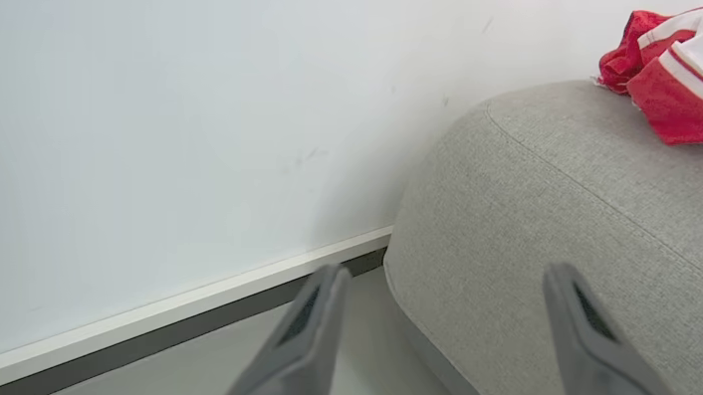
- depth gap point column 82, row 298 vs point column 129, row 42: 95 mm
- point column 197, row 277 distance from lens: 531 mm
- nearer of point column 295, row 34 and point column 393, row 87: Point column 295, row 34
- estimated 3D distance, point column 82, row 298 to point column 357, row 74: 328 mm
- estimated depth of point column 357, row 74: 501 mm
